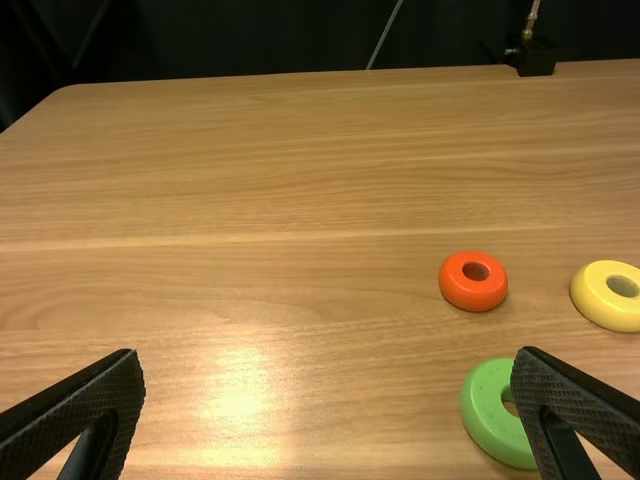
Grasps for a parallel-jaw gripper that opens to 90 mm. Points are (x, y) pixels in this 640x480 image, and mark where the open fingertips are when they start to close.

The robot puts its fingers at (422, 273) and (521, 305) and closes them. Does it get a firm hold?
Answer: Yes

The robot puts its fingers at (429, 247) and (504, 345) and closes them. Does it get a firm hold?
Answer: Yes

